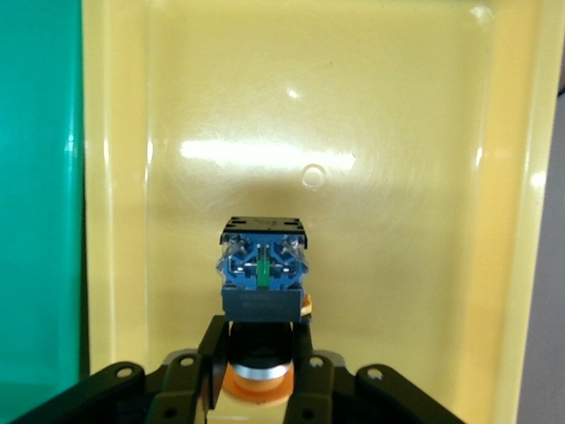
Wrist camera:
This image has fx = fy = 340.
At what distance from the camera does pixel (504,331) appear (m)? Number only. 0.207
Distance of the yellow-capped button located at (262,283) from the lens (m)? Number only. 0.133
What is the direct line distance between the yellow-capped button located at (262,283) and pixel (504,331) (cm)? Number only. 16.8
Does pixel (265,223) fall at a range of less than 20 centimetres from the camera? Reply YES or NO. YES
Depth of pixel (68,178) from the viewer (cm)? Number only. 19.7
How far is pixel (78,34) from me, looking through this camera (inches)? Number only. 7.4
